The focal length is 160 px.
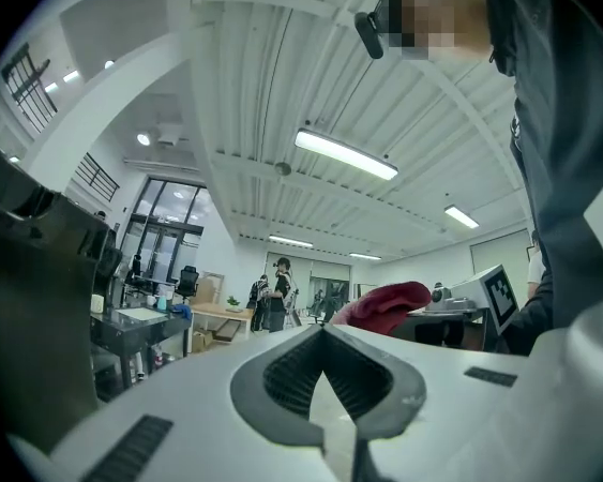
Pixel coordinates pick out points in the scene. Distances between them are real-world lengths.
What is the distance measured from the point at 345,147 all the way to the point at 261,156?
1263 mm

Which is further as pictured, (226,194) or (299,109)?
(226,194)

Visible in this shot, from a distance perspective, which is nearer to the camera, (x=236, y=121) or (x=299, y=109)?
(x=299, y=109)

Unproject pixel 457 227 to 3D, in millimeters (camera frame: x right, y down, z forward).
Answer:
(3835, -359, 2934)

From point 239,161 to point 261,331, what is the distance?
3826 millimetres

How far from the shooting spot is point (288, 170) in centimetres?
183.6

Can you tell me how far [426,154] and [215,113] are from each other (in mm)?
2633

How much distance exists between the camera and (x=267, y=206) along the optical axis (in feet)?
11.476

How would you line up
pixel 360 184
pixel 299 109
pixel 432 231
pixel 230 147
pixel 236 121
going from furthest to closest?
pixel 432 231, pixel 360 184, pixel 230 147, pixel 236 121, pixel 299 109

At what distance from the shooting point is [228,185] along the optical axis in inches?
114.75

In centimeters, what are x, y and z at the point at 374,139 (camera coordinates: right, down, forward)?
(83.0, -120.7, 160.9)

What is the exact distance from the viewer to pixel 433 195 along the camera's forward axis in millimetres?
2228

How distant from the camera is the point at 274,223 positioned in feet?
13.705

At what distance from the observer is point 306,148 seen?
1.527 m

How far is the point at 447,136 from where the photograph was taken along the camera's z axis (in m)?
1.236

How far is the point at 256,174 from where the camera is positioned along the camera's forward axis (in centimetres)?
225.1

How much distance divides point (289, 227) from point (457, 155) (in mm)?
3772

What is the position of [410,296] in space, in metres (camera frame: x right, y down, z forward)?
(0.098, 0.051, 0.123)

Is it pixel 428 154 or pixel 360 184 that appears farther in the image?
pixel 360 184

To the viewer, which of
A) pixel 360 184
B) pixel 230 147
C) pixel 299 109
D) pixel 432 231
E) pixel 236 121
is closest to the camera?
pixel 299 109

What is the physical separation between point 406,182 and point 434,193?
63.1 cm

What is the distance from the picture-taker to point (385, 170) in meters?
1.625

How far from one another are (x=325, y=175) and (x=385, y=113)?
1.225 metres
